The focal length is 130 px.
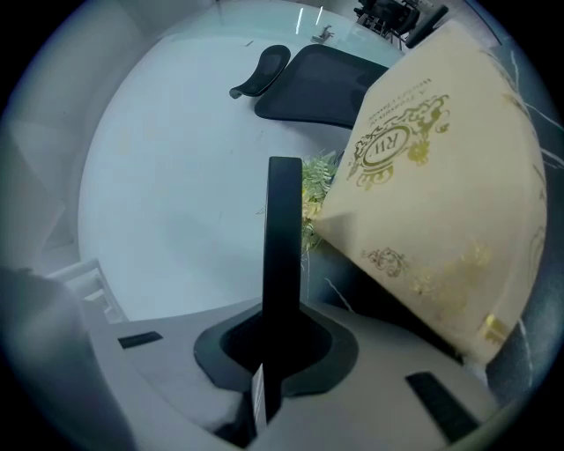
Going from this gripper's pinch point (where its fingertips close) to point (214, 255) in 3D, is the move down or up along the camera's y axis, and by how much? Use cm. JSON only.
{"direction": "down", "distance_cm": 7.3}

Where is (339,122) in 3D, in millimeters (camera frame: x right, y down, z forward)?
(156, -291, 296)

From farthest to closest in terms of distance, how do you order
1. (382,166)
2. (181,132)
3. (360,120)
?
(181,132) > (360,120) > (382,166)

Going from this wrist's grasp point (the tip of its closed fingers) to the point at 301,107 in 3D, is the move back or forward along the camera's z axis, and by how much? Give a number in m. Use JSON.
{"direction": "forward", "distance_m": 0.205}

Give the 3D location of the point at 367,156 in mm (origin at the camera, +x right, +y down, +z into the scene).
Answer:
(68, -58, 89)

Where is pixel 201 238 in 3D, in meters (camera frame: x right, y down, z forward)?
(-0.369, 0.045, 0.547)

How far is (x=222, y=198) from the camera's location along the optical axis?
531 mm

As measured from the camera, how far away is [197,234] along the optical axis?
54.4 centimetres

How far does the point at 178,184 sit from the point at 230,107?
429mm

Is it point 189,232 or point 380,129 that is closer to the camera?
point 380,129

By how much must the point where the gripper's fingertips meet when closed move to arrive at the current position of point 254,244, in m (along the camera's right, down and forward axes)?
(-0.118, 0.017, 0.460)

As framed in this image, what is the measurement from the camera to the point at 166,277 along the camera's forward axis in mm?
561

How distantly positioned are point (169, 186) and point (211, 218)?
0.273 meters

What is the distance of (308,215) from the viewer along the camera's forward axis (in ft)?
0.541

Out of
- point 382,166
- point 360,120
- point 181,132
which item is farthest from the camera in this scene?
point 181,132

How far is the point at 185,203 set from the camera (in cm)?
52.0

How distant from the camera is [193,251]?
1.813ft

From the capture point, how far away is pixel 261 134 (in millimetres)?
503

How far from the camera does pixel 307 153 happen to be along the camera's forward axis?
1.736 ft

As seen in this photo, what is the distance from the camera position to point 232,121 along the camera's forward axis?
1.581 feet

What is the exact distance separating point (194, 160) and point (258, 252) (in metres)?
0.507

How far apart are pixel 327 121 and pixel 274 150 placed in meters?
0.271

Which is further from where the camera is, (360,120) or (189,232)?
(189,232)

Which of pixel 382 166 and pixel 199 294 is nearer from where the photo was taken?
pixel 382 166

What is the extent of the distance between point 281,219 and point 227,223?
524 millimetres

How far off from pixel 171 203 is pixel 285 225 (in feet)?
2.262

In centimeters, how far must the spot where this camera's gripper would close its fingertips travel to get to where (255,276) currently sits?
52.4
